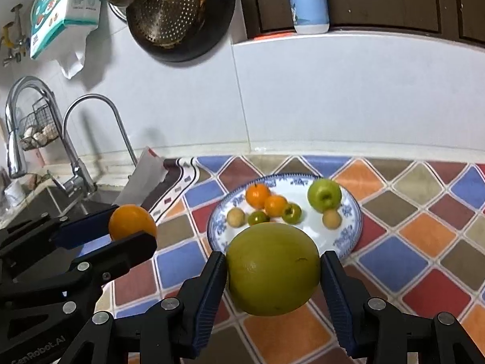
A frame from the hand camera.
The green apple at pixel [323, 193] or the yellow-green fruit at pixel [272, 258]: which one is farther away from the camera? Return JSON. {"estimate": "green apple"}
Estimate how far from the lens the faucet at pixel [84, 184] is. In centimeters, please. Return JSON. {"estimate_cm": 54.3}
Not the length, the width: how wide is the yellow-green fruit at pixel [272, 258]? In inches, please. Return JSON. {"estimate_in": 1.7}
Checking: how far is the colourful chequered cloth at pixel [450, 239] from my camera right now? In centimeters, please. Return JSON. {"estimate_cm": 27.2}
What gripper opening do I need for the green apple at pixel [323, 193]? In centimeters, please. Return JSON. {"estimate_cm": 4.8}
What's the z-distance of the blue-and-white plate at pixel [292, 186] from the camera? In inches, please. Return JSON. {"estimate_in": 16.3}
